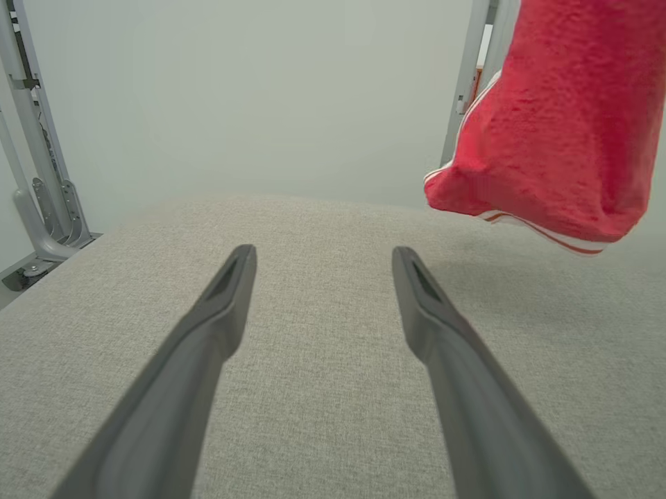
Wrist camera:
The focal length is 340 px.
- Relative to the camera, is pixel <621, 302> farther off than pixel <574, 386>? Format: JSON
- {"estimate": true}
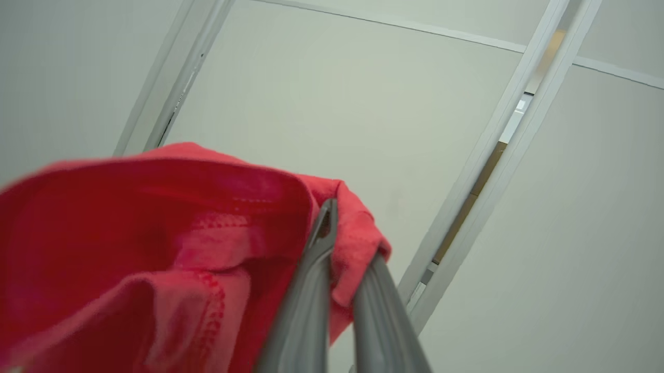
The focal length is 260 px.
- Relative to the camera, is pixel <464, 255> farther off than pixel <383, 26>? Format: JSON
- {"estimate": false}
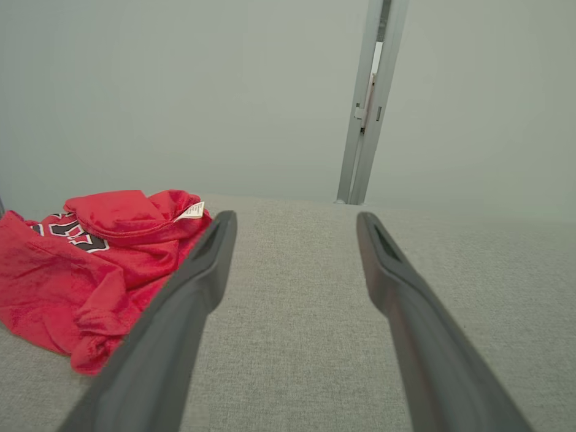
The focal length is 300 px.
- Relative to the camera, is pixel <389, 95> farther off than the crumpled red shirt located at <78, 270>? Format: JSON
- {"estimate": true}
